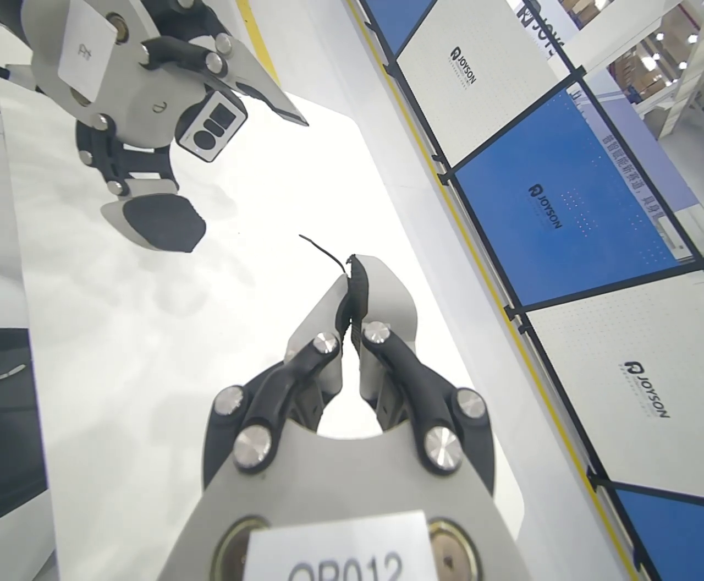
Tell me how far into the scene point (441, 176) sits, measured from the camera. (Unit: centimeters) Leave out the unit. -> 220.3
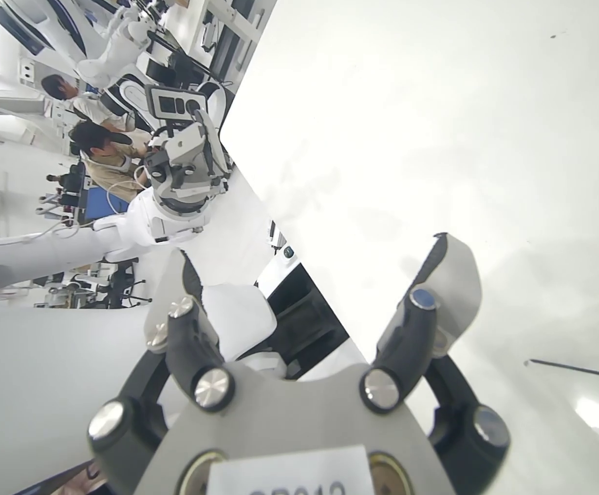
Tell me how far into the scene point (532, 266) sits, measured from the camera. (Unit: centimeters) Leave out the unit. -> 18.4
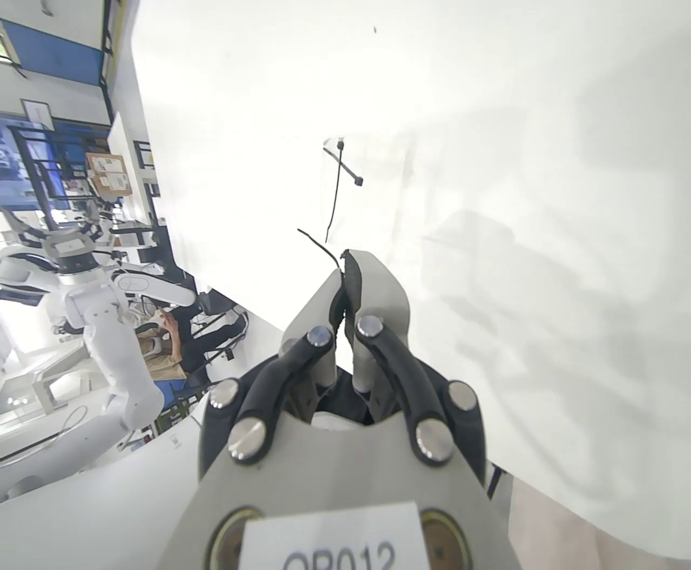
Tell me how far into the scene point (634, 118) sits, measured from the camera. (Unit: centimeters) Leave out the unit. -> 9.2
